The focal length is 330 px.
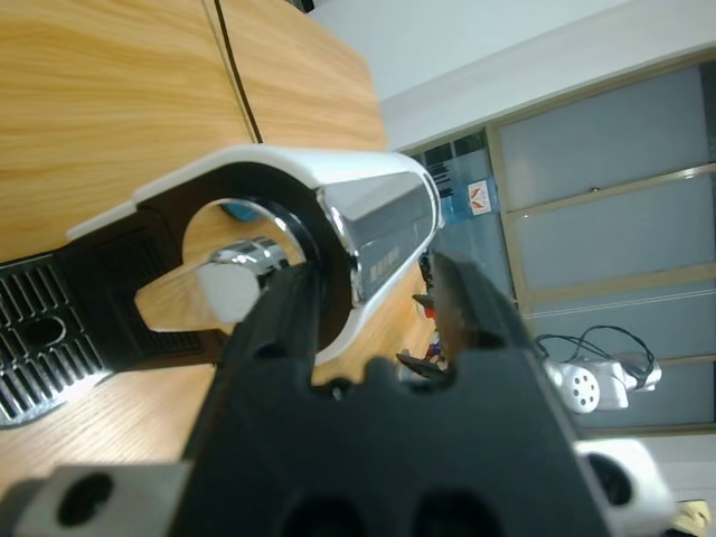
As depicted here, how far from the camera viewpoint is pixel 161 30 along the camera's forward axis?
1.028ft

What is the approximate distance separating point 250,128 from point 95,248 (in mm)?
292

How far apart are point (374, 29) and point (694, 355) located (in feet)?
8.815

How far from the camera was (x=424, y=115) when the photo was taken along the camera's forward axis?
6.424ft

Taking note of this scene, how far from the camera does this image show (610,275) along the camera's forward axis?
6.412 ft

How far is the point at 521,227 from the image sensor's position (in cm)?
203.3

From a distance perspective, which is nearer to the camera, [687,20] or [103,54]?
[103,54]

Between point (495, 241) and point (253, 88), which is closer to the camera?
point (253, 88)

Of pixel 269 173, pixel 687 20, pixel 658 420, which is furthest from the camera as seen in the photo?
pixel 658 420

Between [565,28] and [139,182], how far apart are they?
7.055 ft

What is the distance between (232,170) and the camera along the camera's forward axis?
131mm

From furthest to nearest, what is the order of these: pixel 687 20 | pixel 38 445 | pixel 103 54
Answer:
pixel 687 20, pixel 103 54, pixel 38 445

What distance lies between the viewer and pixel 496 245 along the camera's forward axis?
2.118 m

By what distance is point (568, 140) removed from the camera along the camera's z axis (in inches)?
71.74

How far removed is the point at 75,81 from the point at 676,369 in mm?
2832

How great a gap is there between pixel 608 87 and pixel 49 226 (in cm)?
229.8

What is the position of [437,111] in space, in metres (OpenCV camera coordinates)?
(0.419, -1.037, 1.925)

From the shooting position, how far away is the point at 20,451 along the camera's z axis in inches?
7.17

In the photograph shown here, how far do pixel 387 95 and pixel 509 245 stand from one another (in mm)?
1182

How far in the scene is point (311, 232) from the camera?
5.16 inches

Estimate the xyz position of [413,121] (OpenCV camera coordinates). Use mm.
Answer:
(285, -1010, 1987)

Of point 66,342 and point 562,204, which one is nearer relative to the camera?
point 66,342

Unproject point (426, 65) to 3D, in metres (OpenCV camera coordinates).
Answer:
(0.346, -1.272, 1.876)
